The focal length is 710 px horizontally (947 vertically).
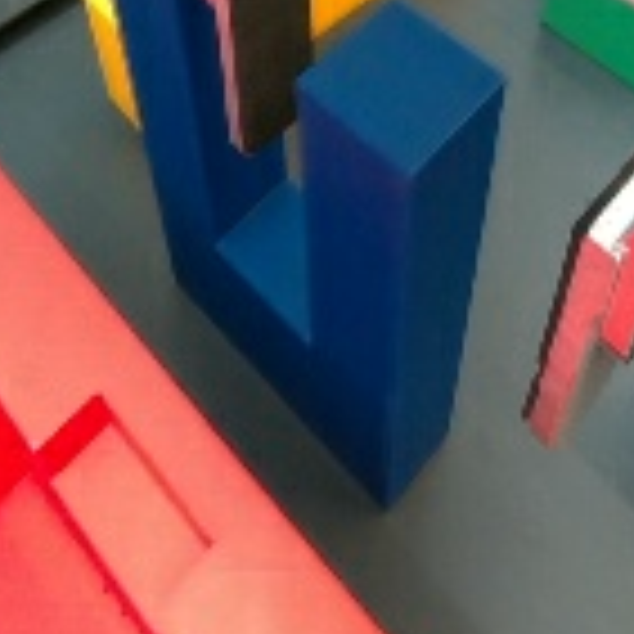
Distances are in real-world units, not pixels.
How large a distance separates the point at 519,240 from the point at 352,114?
13.7 centimetres

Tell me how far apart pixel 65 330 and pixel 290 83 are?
0.073 metres

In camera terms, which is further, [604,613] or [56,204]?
[56,204]

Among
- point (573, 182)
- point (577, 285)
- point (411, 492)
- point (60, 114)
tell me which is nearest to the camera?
point (577, 285)

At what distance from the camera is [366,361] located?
171mm

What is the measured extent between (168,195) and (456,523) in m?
0.114

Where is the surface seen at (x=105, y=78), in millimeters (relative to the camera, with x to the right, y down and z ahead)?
(-84, -71, 291)

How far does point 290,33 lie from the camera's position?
0.581 ft

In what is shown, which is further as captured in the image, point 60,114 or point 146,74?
point 60,114

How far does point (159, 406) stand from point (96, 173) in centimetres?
13.9

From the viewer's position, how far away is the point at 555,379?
12.9cm

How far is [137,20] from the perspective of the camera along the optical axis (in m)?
0.181

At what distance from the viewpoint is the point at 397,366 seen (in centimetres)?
16.3

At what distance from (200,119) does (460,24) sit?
0.575 feet

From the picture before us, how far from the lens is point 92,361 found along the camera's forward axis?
0.549ft

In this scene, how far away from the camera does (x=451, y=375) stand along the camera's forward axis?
19.3 cm

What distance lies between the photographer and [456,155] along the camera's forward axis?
0.451 feet

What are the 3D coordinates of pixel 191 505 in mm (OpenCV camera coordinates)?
(-26, 30, 149)

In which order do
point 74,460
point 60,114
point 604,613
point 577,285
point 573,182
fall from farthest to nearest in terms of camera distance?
point 60,114 > point 573,182 > point 604,613 > point 74,460 > point 577,285

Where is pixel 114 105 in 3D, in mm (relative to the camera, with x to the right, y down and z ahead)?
(-82, -64, 297)

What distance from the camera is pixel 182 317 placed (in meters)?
0.243

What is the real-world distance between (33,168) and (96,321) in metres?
0.129

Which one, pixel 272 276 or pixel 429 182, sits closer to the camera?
pixel 429 182
